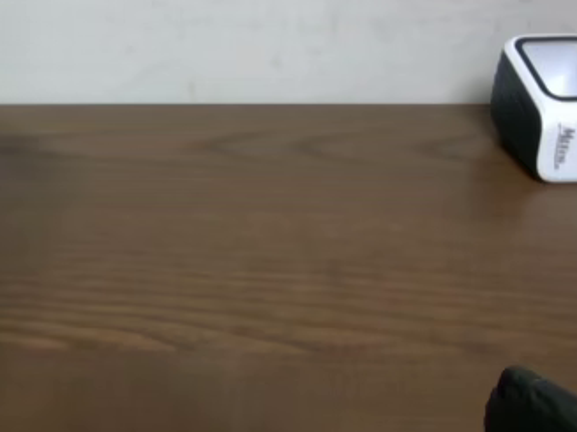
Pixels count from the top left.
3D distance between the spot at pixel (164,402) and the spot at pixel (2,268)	16 cm
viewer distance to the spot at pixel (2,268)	37 cm
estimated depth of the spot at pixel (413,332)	34 cm
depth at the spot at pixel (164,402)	29 cm
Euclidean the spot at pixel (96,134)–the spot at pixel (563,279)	41 cm
